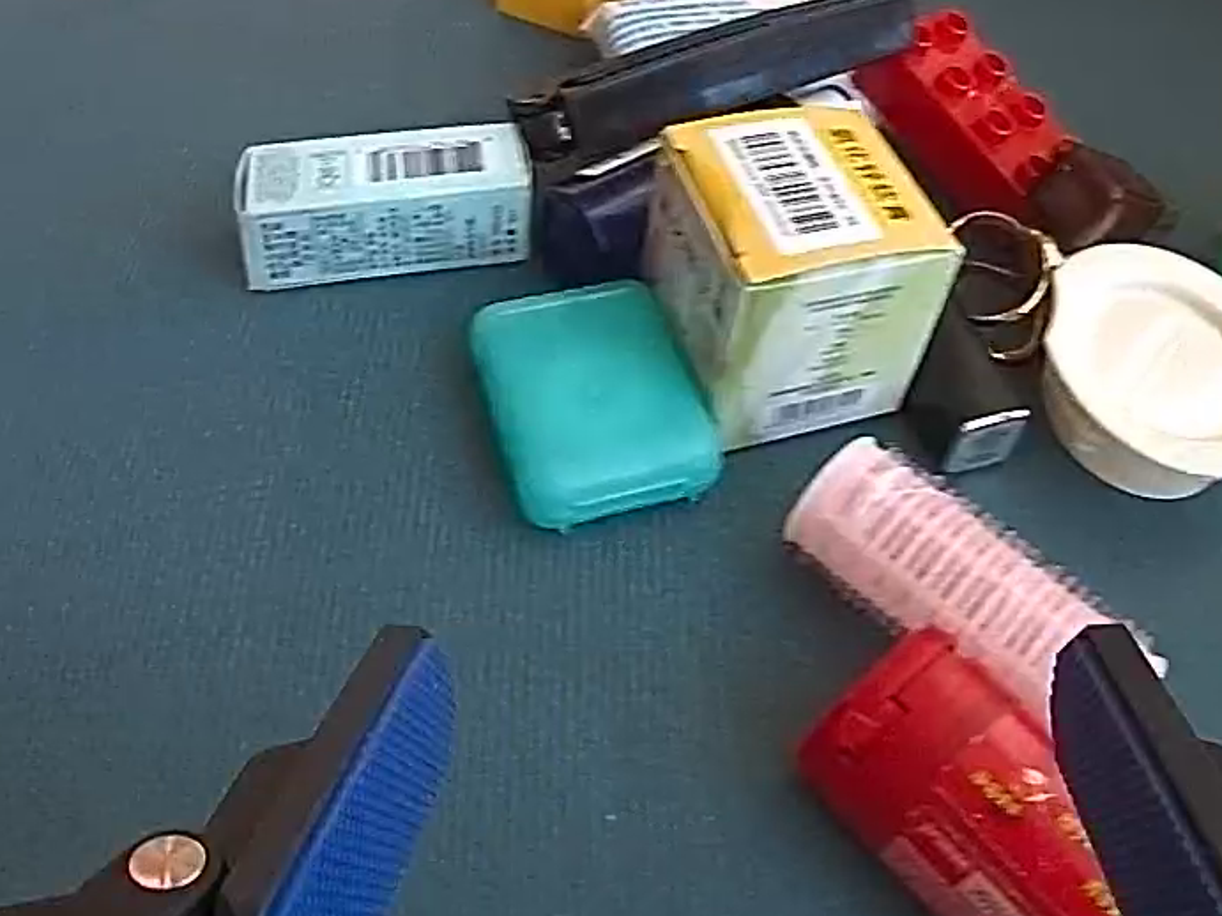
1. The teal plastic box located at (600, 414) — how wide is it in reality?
I'd estimate 4.0 centimeters.
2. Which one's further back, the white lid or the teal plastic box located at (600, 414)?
That would be the white lid.
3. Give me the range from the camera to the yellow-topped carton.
Close to 18.6 centimeters.
